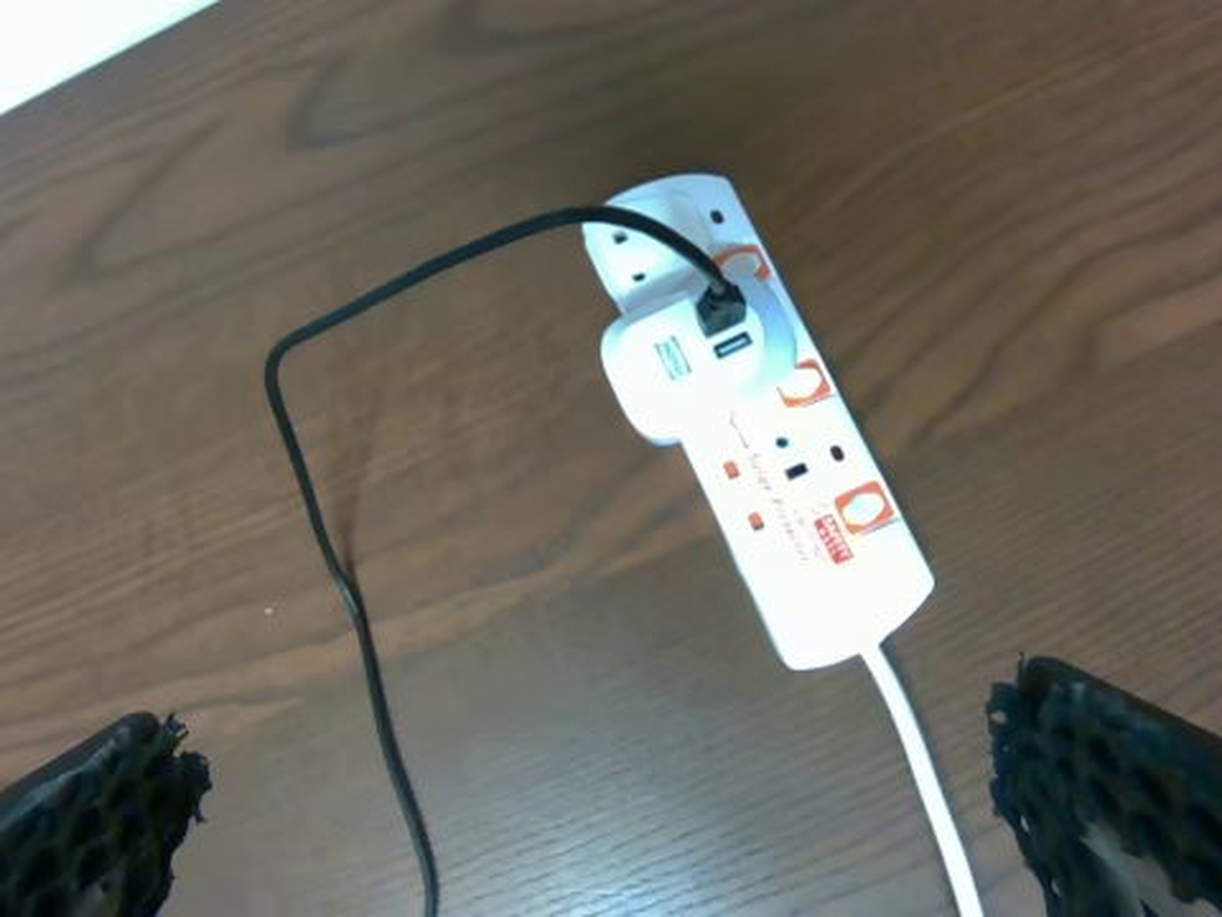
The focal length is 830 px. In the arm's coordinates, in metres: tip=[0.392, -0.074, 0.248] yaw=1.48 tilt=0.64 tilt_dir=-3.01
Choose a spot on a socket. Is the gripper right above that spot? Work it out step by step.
Socket: at (790, 485)
Spot straight below the gripper: (664, 654)
Gap right in the picture ≈ 0.050 m
Gap up in the picture ≈ 0.066 m
Picture right, in the arm's axes = (cos(yaw), sin(yaw)) = (cos(1.48), sin(1.48)) = (0.091, 0.996)
Picture up, in the arm's axes = (-sin(yaw), cos(yaw)) = (-0.996, 0.091)
Move = gap right · picture right + gap up · picture up = 0.050 · (0.091, 0.996) + 0.066 · (-0.996, 0.091) = (-0.061, 0.056) m
New position = tip + move = (0.392, -0.074) + (-0.061, 0.056) = (0.331, -0.018) m
Length of the move = √((-0.061)² + 0.056²) = 0.083 m
Lined up (within 0.02 m)? 0.083 ≥ 0.02, so no
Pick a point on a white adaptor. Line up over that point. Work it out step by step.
White adaptor: at (663, 370)
Spot straight below the gripper: (664, 654)
Gap right in the picture ≈ 0.004 m
Gap up in the picture ≈ 0.104 m
Picture right, in the arm's axes = (cos(yaw), sin(yaw)) = (cos(1.48), sin(1.48)) = (0.091, 0.996)
Picture up, in the arm's axes = (-sin(yaw), cos(yaw)) = (-0.996, 0.091)
Move = gap right · picture right + gap up · picture up = 0.004 · (0.091, 0.996) + 0.104 · (-0.996, 0.091) = (-0.103, 0.013) m
New position = tip + move = (0.392, -0.074) + (-0.103, 0.013) = (0.289, -0.061) m
Length of the move = √((-0.103)² + 0.013²) = 0.104 m
Already lined up (within 0.02 m)? 0.104 ≥ 0.02, so no
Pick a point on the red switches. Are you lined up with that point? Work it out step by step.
Red switches: at (798, 385)
Spot straight below the gripper: (664, 654)
Gap right in the picture ≈ 0.056 m
Gap up in the picture ≈ 0.105 m
Picture right, in the arm's axes = (cos(yaw), sin(yaw)) = (cos(1.48), sin(1.48)) = (0.091, 0.996)
Picture up, in the arm's axes = (-sin(yaw), cos(yaw)) = (-0.996, 0.091)
Move = gap right · picture right + gap up · picture up = 0.056 · (0.091, 0.996) + 0.105 · (-0.996, 0.091) = (-0.099, 0.065) m
New position = tip + move = (0.392, -0.074) + (-0.099, 0.065) = (0.293, -0.009) m
Length of the move = √((-0.099)² + 0.065²) = 0.118 m
Lined up (within 0.02 m)? 0.118 ≥ 0.02, so no
